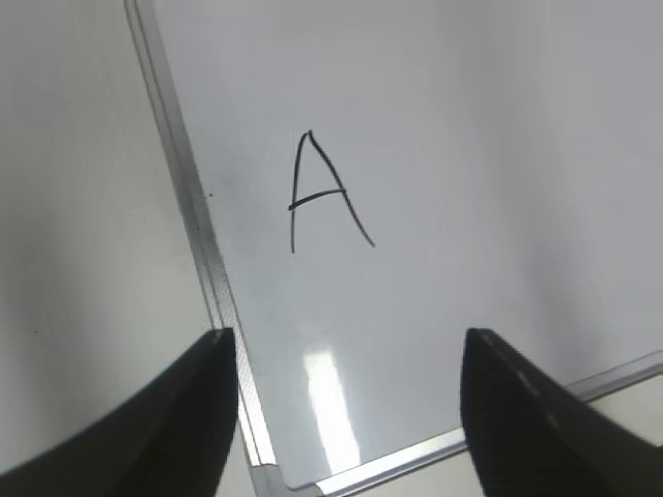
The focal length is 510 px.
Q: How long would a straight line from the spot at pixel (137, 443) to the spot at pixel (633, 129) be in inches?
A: 18.3 inches
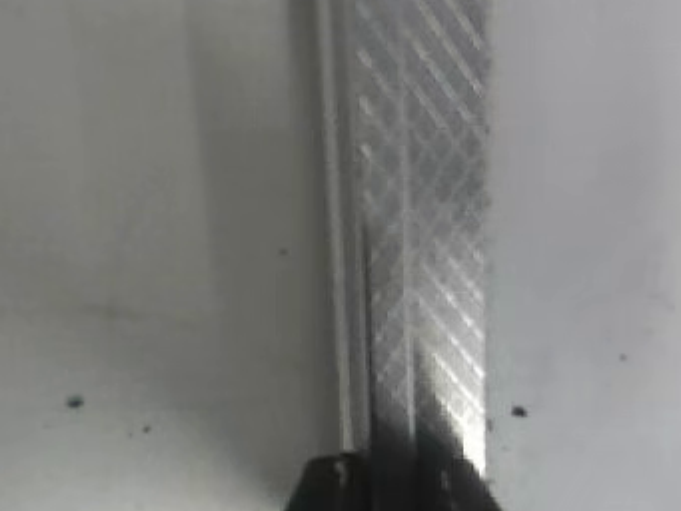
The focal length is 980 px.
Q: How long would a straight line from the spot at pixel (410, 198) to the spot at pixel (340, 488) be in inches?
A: 1.3 inches
